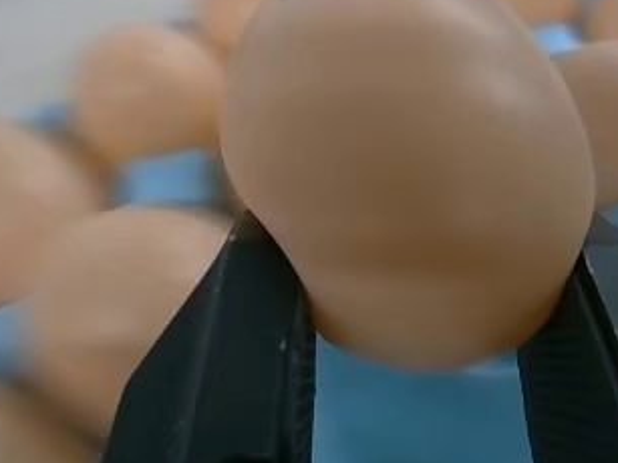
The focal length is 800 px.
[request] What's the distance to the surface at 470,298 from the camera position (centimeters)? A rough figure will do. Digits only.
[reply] 7
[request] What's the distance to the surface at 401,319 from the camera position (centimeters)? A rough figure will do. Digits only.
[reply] 7
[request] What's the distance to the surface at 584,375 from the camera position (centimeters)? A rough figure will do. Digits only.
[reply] 7
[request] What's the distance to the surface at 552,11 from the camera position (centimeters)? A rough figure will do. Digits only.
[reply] 21
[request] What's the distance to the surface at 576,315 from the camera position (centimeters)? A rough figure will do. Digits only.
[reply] 7
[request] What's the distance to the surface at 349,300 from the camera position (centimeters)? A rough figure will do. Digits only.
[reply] 7
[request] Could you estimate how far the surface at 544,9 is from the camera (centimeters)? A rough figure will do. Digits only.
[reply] 21
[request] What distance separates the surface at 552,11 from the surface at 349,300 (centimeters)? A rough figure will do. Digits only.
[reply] 16
